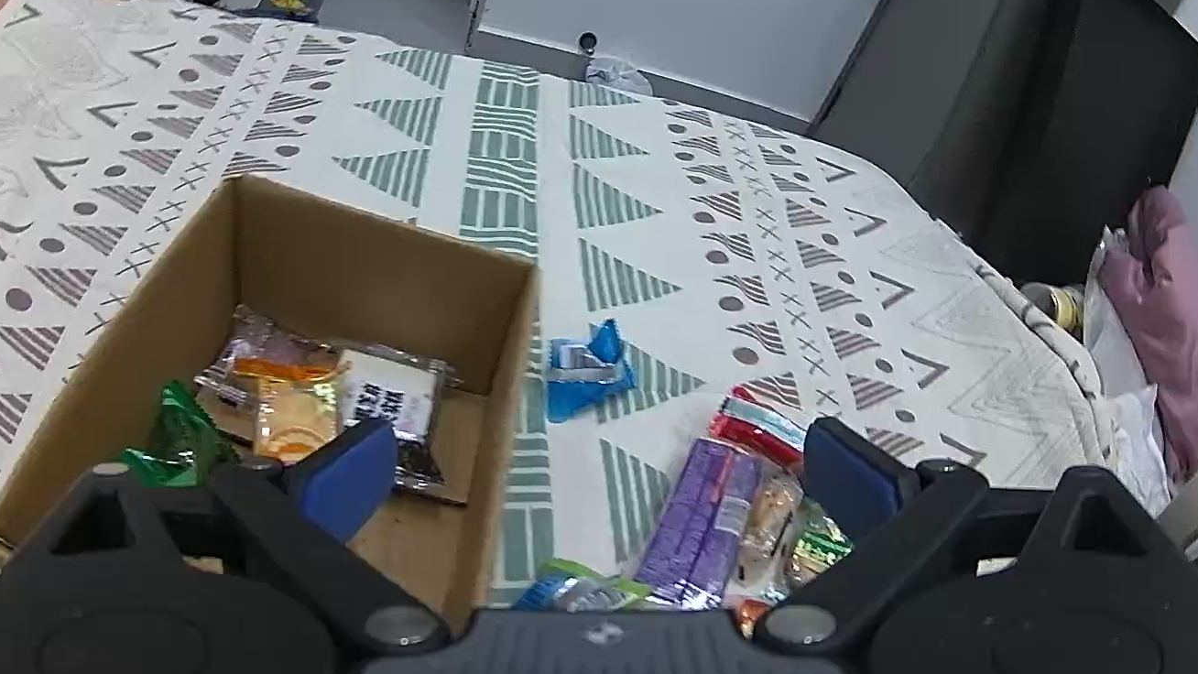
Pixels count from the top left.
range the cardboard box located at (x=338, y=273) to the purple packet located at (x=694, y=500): 20.5 centimeters.
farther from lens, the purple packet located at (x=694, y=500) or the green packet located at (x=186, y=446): The purple packet.
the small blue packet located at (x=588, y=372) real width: 4.5 centimeters.
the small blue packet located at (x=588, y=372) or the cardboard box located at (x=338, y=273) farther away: The small blue packet.
